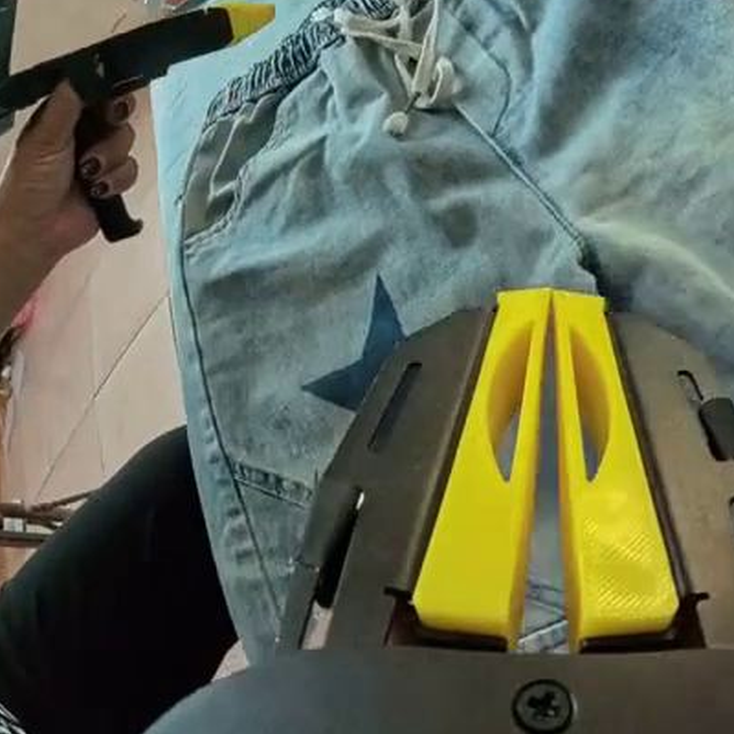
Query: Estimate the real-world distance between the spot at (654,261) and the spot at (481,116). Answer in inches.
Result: 5.8
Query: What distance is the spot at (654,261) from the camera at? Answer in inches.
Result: 7.7
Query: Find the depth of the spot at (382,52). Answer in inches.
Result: 13.3
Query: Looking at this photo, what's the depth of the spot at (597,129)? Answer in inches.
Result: 9.0
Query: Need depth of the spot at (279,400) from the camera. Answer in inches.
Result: 13.2
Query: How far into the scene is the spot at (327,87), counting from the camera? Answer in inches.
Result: 14.2
